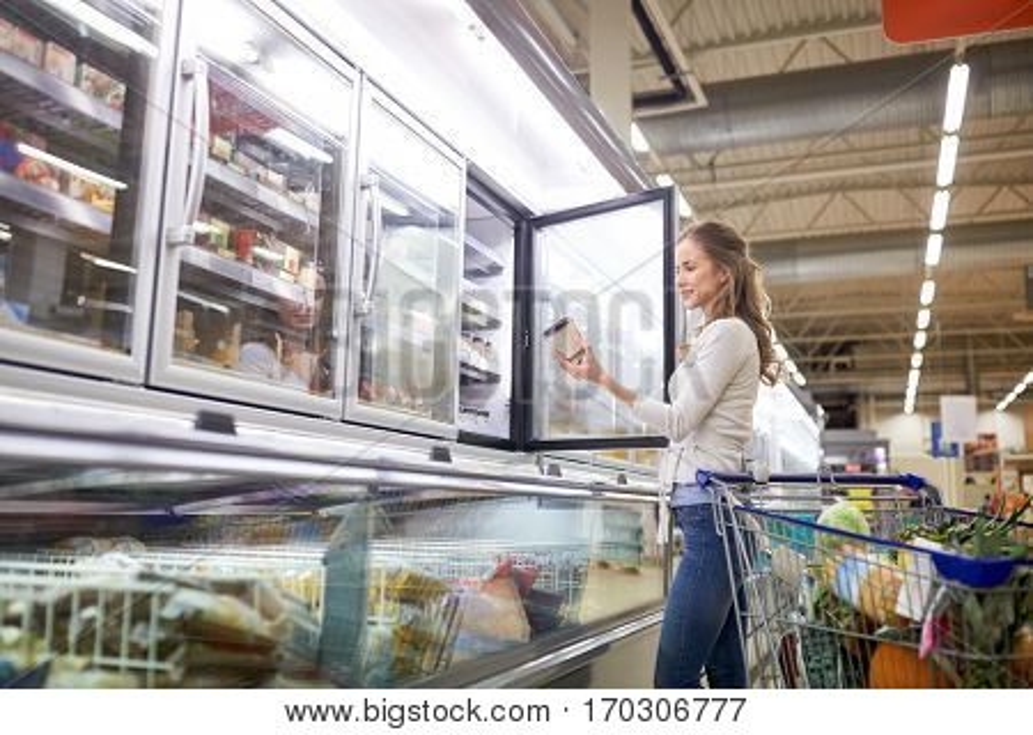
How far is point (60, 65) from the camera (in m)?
2.025
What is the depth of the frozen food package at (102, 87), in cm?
210.5
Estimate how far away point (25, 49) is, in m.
1.961
